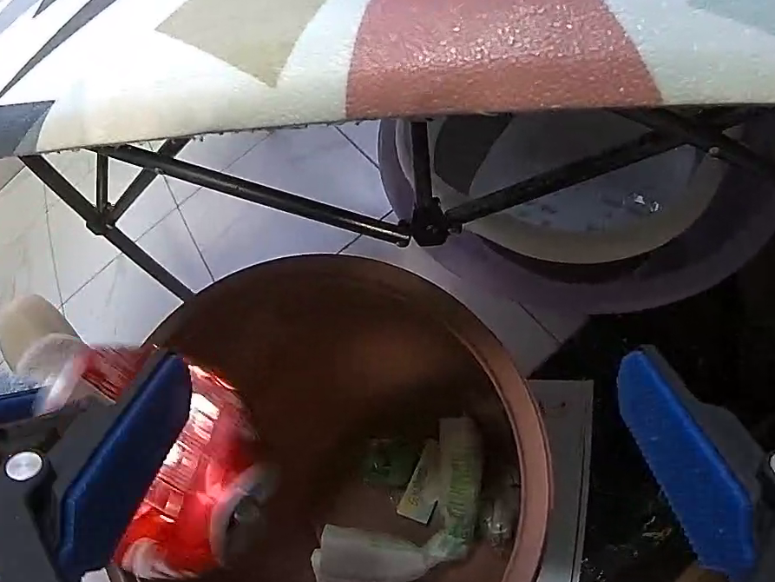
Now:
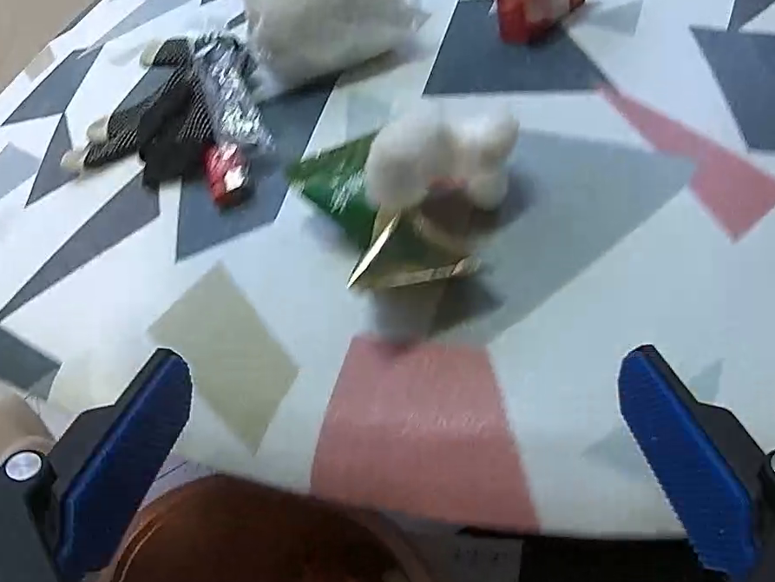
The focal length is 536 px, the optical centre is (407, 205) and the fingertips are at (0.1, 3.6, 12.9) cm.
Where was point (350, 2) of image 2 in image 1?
out of view
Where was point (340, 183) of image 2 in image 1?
out of view
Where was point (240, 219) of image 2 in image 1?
out of view
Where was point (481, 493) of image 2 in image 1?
[569, 61]
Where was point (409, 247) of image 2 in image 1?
out of view
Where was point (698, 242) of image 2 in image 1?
out of view
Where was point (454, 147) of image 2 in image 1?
out of view
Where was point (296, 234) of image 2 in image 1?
out of view
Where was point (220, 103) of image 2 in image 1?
out of view
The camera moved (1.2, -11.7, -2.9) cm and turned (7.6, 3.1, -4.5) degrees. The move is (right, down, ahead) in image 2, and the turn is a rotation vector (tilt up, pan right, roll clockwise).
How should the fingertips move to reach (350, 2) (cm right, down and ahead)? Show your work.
Same point in image 1: out of view, so can't triangulate
Estimated depth ≈ 32.3 cm
Right of the camera ≈ -3.6 cm
Down from the camera ≈ -13.0 cm
Offset = (right, down, depth) - fingertips = (-3.6, -13.0, 32.3) - (0.1, 3.6, 12.9) = (-3.7, -16.6, 19.4) cm
Between the fingers? no
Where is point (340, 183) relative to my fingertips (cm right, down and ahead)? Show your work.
Same point in image 1: out of view, so can't triangulate
Estimated depth ≈ 23.8 cm
Right of the camera = (x - centre x) * depth / focal length = (340 - 407) * 23.8 / 536 = -3.0 cm
Down from the camera = (y - centre y) * depth / focal length = (183 - 205) * 23.8 / 536 = -1.0 cm
Offset = (right, down, depth) - fingertips = (-3.0, -1.0, 23.8) - (0.1, 3.6, 12.9) = (-3.1, -4.6, 10.9) cm
Between the fingers? no
